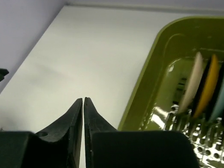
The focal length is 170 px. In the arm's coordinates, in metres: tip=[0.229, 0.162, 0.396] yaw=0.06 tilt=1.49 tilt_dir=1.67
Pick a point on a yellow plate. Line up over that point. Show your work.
Yellow plate: pixel (208, 87)
Going straight down, the gripper lands at: (145, 163)
Offset right in the picture ≈ 0.158 m
Offset up in the picture ≈ 0.099 m
Picture right, in the arm's axes = (cos(yaw), sin(yaw)) = (cos(0.06), sin(0.06)) = (0.998, 0.060)
Picture up, in the arm's axes = (-sin(yaw), cos(yaw)) = (-0.060, 0.998)
Move = offset right × picture right + offset up × picture up = 0.158 × (0.998, 0.060) + 0.099 × (-0.060, 0.998) = (0.152, 0.108) m
Goal = tip + move = (0.229, 0.162) + (0.152, 0.108) = (0.381, 0.270) m
Length of the move = √(0.152² + 0.108²) = 0.186 m
Lined up already (within 0.02 m)? 0.186 ≥ 0.02, so no
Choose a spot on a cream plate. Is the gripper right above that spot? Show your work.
Cream plate: pixel (191, 83)
Going straight down, the gripper lands at: (145, 163)
Offset right in the picture ≈ 0.134 m
Offset up in the picture ≈ 0.112 m
Picture right, in the arm's axes = (cos(yaw), sin(yaw)) = (cos(0.06), sin(0.06)) = (0.998, 0.060)
Picture up, in the arm's axes = (-sin(yaw), cos(yaw)) = (-0.060, 0.998)
Move = offset right × picture right + offset up × picture up = 0.134 × (0.998, 0.060) + 0.112 × (-0.060, 0.998) = (0.127, 0.120) m
Goal = tip + move = (0.229, 0.162) + (0.127, 0.120) = (0.356, 0.282) m
Length of the move = √(0.127² + 0.120²) = 0.175 m
Lined up (within 0.02 m)? 0.175 ≥ 0.02, so no
